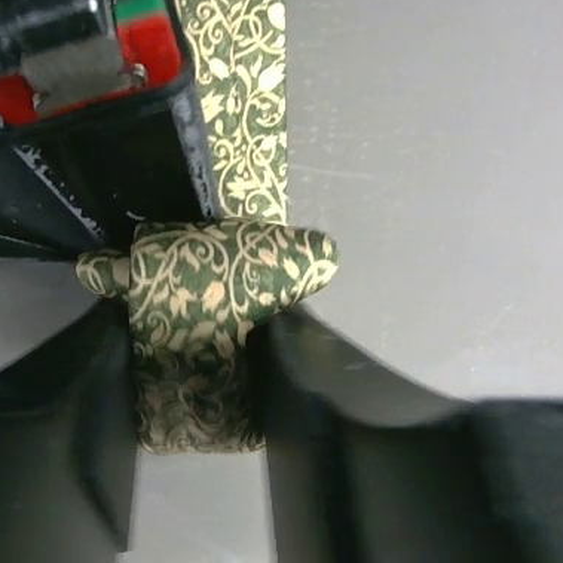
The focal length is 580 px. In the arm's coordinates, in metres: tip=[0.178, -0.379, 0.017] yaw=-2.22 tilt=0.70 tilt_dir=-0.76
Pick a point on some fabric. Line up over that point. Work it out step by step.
Fabric: at (196, 284)
Where the gripper would land: (200, 282)
Gap right in the image ≈ -0.004 m
Gap up in the image ≈ 0.012 m
Image right, in the arm's axes = (cos(yaw), sin(yaw)) = (cos(-2.22), sin(-2.22)) = (-0.605, -0.797)
Image up, in the arm's axes = (-sin(yaw), cos(yaw)) = (0.797, -0.605)
Move = gap right × image right + gap up × image up = -0.004 × (-0.605, -0.797) + 0.012 × (0.797, -0.605) = (0.012, -0.004) m
Goal = tip + move = (0.178, -0.379) + (0.012, -0.004) = (0.190, -0.383) m
Distance to move = √(0.012² + (-0.004)²) = 0.013 m
Already lined up (within 0.02 m)? 0.013 < 0.02, so yes
